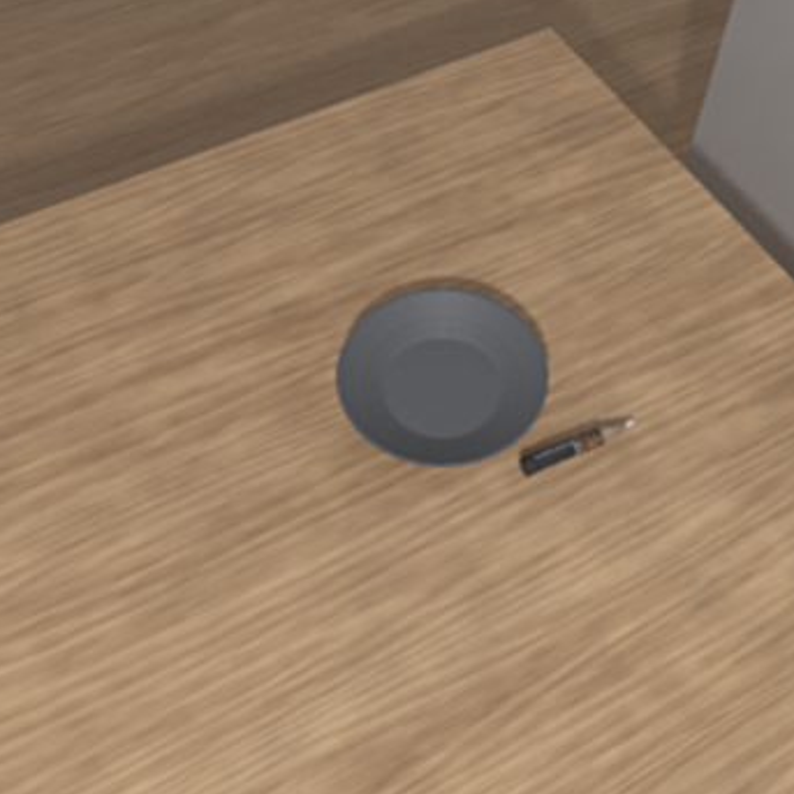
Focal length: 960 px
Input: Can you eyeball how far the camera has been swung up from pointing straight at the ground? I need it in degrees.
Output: 32°
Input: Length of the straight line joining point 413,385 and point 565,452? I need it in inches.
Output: 5.0 inches
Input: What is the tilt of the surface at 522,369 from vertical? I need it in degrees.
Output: 56°
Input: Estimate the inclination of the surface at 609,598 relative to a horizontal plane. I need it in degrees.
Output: 0°
